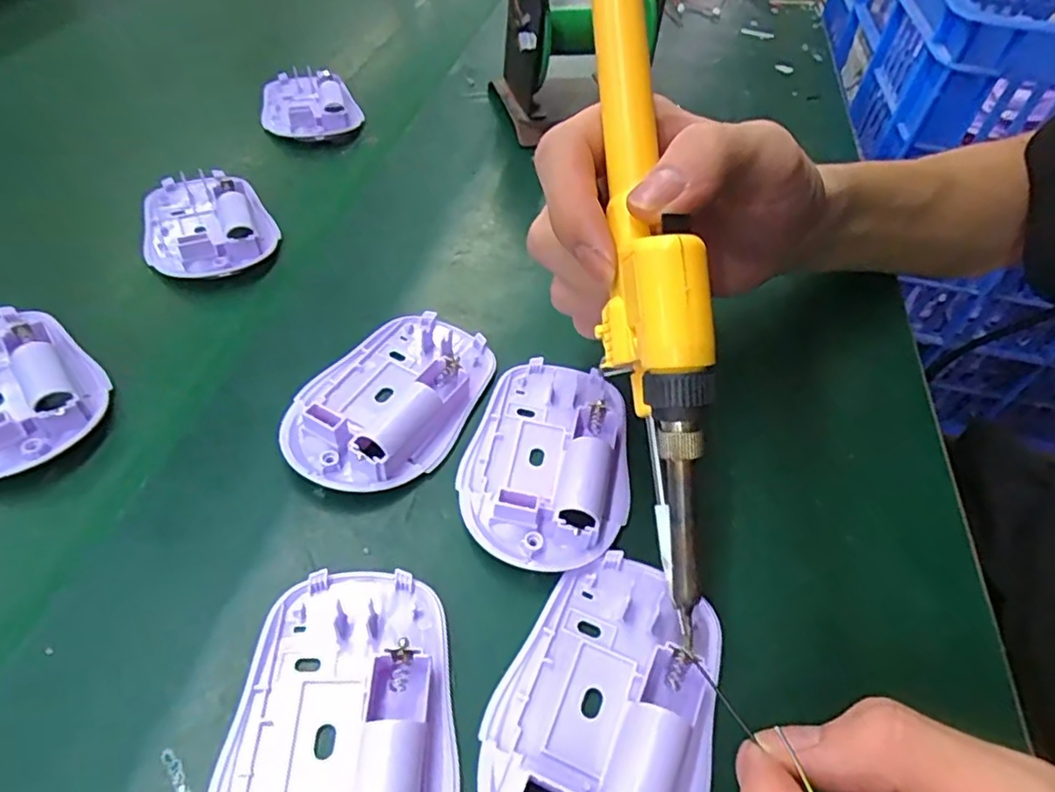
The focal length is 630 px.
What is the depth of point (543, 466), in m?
0.232
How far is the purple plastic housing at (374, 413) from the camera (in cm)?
25.0
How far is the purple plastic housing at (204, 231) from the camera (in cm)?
32.1
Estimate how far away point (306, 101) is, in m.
0.414
